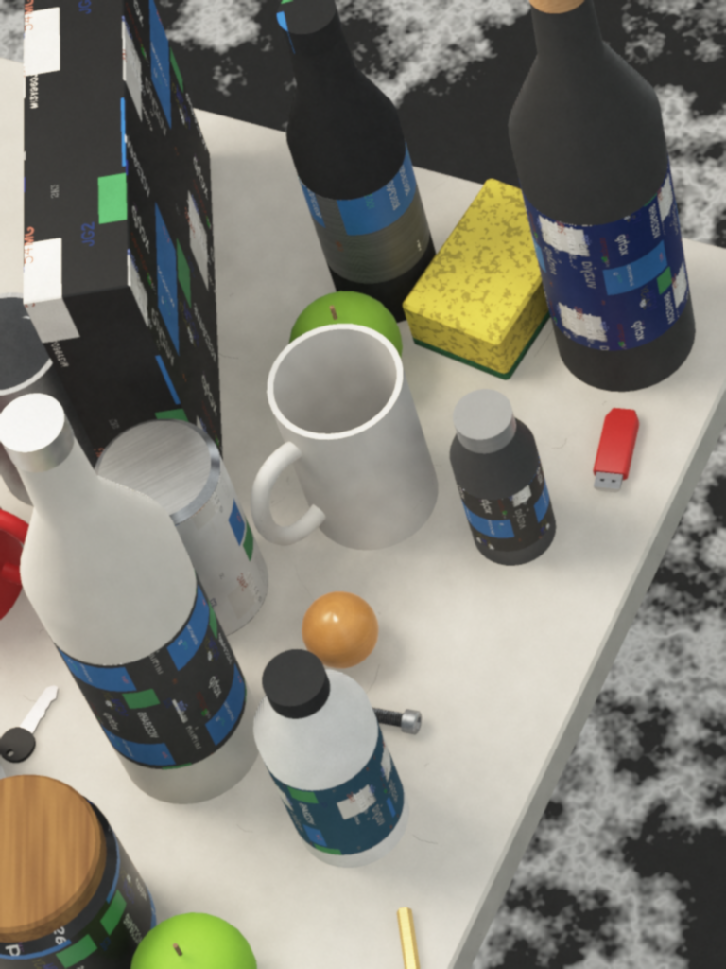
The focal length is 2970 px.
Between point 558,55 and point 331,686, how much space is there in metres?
0.32

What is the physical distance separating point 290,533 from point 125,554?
0.21 m

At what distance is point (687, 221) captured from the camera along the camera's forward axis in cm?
246.1

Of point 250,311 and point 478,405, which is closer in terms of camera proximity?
point 478,405

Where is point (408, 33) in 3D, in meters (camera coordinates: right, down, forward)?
(0.041, -0.398, 2.626)

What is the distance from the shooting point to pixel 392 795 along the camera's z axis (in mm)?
1457

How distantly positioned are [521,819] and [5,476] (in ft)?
1.16

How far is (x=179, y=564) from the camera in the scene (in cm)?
138.0

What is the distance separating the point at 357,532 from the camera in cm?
156.5

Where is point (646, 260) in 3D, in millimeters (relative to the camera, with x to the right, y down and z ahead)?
(144, -114, 1513)

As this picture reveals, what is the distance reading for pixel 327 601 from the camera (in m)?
1.52

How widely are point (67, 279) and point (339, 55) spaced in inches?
7.17

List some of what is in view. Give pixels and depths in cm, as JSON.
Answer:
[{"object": "mug", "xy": [355, 467], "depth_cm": 151.2}, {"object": "plug", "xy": [615, 449], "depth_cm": 157.5}]

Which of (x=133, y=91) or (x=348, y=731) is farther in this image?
(x=133, y=91)

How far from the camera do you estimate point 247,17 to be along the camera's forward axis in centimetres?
267.2

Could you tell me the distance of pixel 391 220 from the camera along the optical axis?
158.4 centimetres

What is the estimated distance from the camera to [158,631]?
1.39 metres

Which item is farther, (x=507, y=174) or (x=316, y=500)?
(x=507, y=174)
